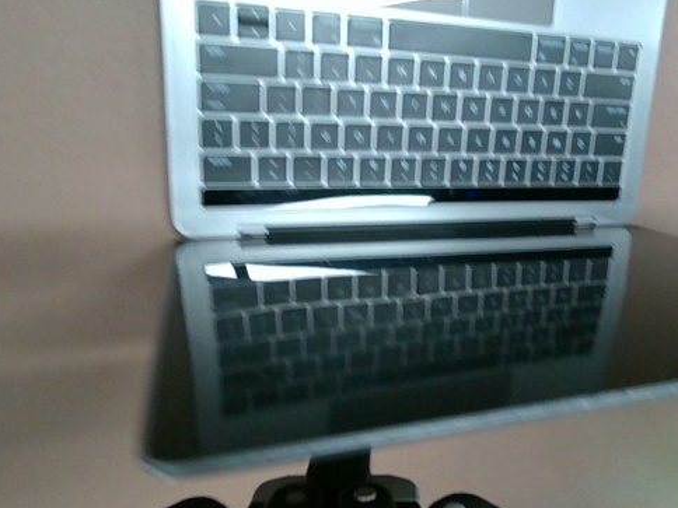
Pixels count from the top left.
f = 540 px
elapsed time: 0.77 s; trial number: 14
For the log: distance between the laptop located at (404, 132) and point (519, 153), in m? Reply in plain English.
They're about 0.08 meters apart.
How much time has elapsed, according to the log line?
The elapsed time is 0.77 s.
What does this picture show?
An open silver laptop with dark keys appears upside down, its keyboard reflected in its glossy dark screen, with black gripper parts at the bottom edge against a beige-pink background.
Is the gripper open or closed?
It can't be told from this photo, because only a little of the black gripper hardware shows at the bottom edge.
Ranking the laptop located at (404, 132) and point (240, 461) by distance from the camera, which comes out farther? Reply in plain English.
the laptop located at (404, 132)
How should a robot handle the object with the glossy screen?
Hold it gently by its sturdy metal base, and avoid pressing on the screen or straining the hinge.
